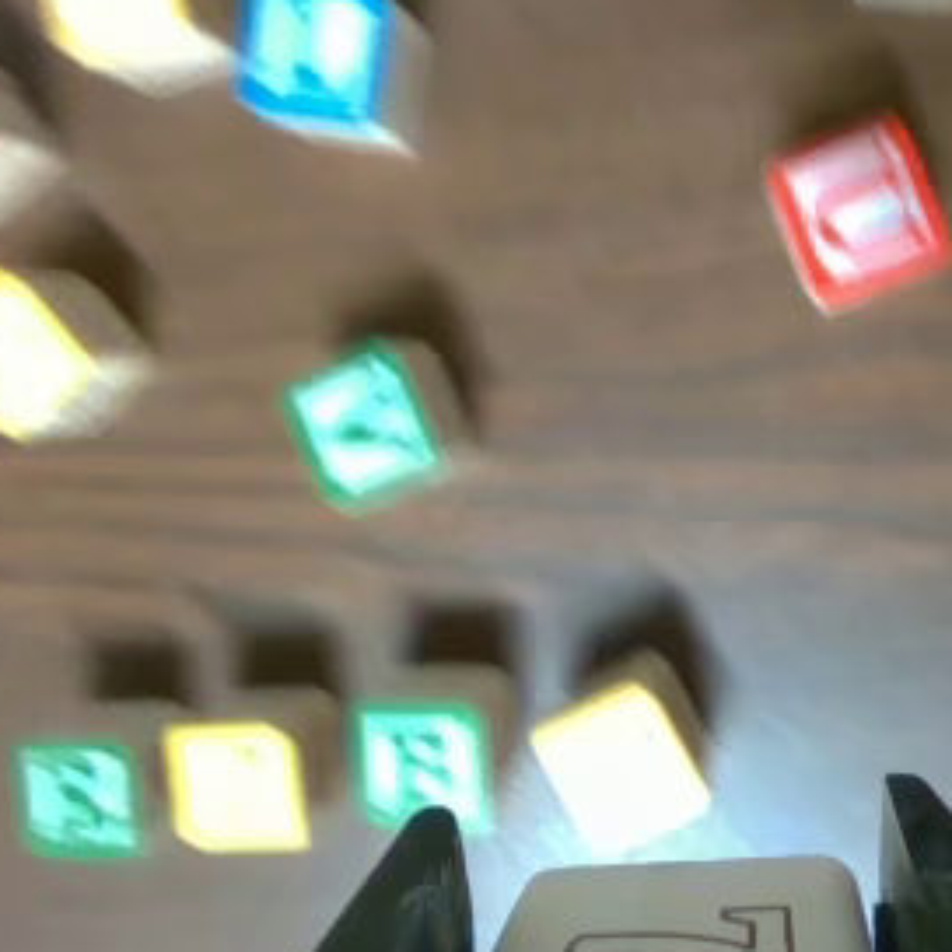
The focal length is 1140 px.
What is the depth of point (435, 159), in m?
0.279
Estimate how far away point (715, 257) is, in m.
0.272
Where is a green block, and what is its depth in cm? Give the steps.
Position in the image: (75, 775)
Opposite edges: (75, 743), (86, 858)
Size in the image = √((86 - 75)² + (858 - 743)²) = 116 px
Actual size ≈ 2.9 cm
Depth = focal length × actual size / size in the image = 1140 × 2.9 / 116 = 28.5 cm
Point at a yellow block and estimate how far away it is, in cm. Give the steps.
Position in the image: (232, 761)
Opposite edges: (233, 726), (240, 852)
Size in the image = √((240 - 233)² + (852 - 726)²) = 126 px
Actual size ≈ 3.1 cm
Depth = focal length × actual size / size in the image = 1140 × 3.1 / 126 = 28.0 cm
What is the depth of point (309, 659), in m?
0.298
